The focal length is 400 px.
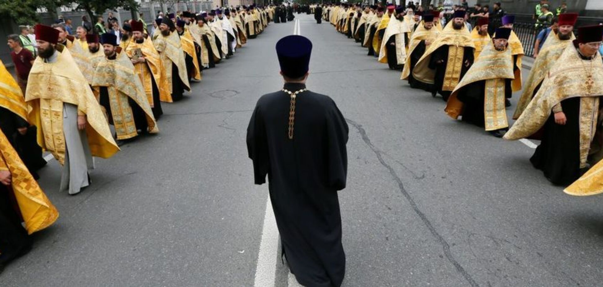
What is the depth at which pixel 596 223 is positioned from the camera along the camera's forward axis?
150 inches

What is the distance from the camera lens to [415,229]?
3795 mm

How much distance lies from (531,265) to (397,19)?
10.4 metres

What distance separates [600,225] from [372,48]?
44.0 ft

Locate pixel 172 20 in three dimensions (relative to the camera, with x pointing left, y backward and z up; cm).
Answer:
(332, -1027, 314)

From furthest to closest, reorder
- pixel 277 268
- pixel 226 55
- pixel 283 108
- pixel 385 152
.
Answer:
pixel 226 55 > pixel 385 152 > pixel 277 268 > pixel 283 108

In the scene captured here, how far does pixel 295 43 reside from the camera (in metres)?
2.38

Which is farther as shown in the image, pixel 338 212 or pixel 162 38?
pixel 162 38

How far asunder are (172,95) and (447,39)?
6242 mm

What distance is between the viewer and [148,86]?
25.0ft

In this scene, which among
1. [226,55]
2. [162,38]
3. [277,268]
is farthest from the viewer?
[226,55]

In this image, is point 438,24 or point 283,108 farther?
point 438,24

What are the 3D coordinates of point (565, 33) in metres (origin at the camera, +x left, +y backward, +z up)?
(-3.82, -5.78, 1.59)

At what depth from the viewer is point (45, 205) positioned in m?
3.69

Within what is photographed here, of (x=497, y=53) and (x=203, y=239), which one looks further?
(x=497, y=53)

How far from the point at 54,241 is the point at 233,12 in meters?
19.5

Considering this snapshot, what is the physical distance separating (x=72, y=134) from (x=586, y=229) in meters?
5.48

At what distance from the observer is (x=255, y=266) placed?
10.8ft

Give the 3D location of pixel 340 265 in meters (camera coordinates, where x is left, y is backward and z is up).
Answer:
(-0.27, -2.82, -0.86)

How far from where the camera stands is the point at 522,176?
192 inches

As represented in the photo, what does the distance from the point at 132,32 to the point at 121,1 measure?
28.4ft

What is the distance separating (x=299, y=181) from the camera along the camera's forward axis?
2641mm

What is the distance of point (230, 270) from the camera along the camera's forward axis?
3262 mm
